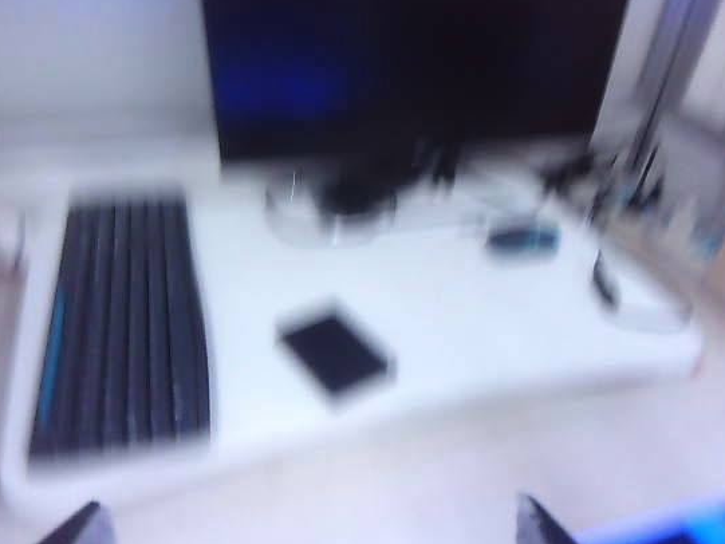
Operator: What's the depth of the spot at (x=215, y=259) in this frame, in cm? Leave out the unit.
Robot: 75.7
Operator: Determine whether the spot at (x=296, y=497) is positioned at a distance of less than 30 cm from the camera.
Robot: Nope
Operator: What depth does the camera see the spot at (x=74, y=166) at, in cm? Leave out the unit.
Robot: 81.5
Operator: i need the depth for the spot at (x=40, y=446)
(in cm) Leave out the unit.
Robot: 50.0
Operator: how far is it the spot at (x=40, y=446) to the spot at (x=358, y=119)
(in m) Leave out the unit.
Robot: 0.513
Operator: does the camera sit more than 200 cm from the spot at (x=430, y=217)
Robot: Nope
